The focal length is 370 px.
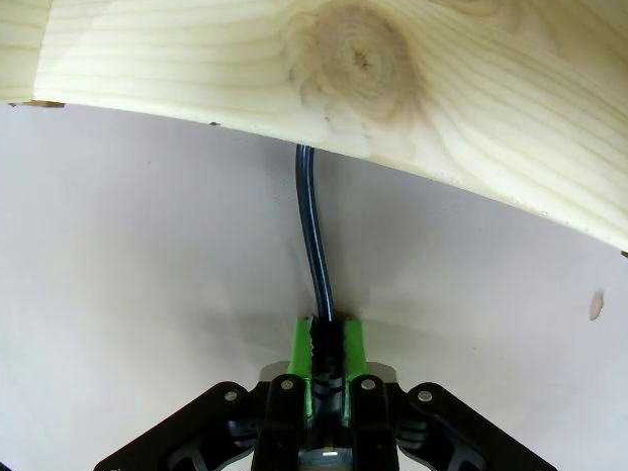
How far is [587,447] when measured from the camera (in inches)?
6.78

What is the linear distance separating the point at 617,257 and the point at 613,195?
4.30 inches

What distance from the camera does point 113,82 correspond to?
69 millimetres

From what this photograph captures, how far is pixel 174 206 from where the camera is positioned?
0.489 ft

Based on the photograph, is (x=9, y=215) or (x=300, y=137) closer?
(x=300, y=137)

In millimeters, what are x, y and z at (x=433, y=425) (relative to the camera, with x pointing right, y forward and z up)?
(32, 87, -51)

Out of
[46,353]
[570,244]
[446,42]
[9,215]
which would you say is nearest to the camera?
[446,42]

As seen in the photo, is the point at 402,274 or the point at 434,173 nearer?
the point at 434,173

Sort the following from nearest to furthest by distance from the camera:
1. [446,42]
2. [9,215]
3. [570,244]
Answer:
1. [446,42]
2. [570,244]
3. [9,215]

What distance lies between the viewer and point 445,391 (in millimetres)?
95

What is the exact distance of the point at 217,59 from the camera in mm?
66

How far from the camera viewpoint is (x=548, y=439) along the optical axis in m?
0.170

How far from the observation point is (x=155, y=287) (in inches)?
6.32

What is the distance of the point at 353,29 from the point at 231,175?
0.302 ft

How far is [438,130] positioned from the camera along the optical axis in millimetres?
66

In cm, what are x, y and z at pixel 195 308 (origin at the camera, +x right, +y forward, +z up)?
(-5.5, 16.1, -3.4)

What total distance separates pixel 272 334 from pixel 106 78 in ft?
0.413

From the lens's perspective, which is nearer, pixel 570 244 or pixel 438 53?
pixel 438 53

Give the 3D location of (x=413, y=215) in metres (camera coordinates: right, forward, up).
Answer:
(0.039, 0.142, 0.008)

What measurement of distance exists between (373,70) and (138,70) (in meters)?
0.050

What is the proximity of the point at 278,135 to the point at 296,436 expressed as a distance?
0.231ft

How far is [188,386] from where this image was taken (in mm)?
175

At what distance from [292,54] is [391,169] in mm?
81
